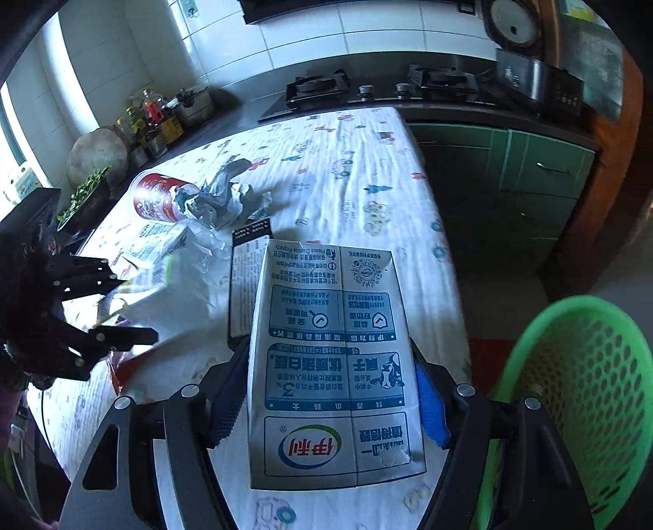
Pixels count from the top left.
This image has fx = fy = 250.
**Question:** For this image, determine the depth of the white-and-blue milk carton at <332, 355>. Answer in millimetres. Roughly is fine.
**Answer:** Approx. 94 millimetres

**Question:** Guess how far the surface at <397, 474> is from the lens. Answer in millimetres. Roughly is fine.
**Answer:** Approx. 67 millimetres

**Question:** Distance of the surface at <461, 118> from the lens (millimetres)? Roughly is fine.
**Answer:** Approx. 466 millimetres

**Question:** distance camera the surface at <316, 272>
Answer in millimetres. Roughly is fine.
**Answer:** Approx. 114 millimetres

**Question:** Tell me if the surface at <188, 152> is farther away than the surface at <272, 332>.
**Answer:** Yes

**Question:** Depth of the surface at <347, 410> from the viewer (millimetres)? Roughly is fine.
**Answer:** Approx. 81 millimetres

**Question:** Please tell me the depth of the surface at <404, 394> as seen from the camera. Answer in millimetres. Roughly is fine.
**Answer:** Approx. 87 millimetres

